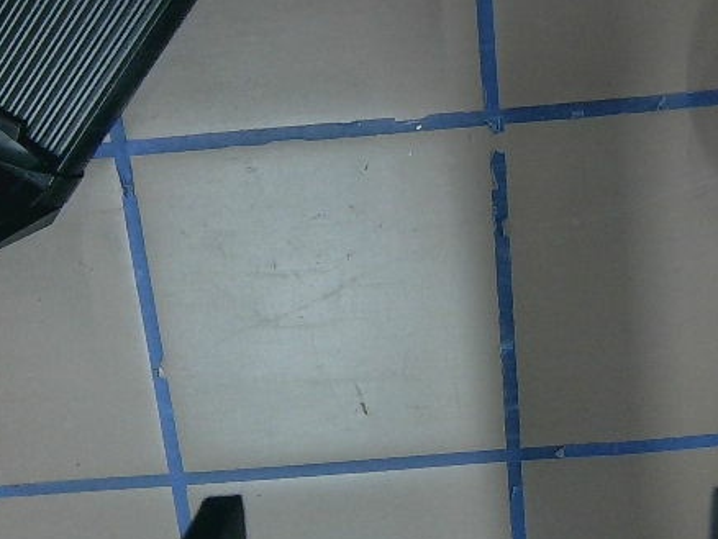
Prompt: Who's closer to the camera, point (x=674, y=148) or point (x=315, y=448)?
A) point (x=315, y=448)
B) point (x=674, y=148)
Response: B)

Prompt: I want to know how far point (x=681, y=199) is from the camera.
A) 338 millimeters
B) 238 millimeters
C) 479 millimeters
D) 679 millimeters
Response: C)

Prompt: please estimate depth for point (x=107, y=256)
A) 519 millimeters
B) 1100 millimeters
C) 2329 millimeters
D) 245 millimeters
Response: A)

